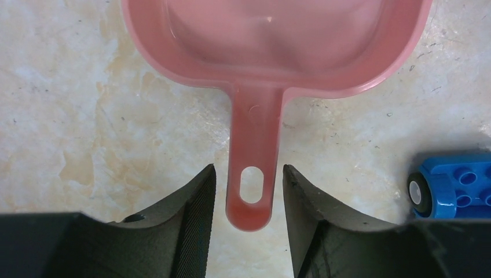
To swap the pink dustpan and the blue toy, which way should someone at the camera slide the blue toy, right or left? -> left
If the arm must approach the dustpan handle from the side without crossing over the blue toy in the image, should it come from the left or right? -> left
